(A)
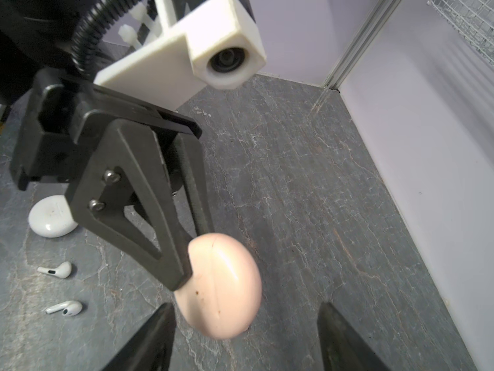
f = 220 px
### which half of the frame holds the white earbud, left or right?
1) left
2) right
1

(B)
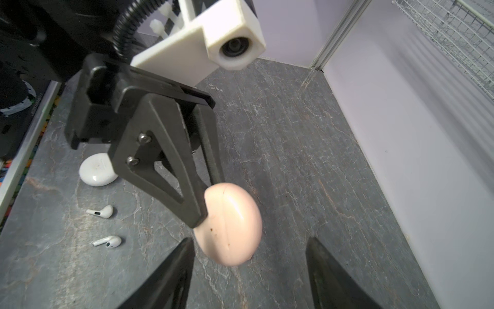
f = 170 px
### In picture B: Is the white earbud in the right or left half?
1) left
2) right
1

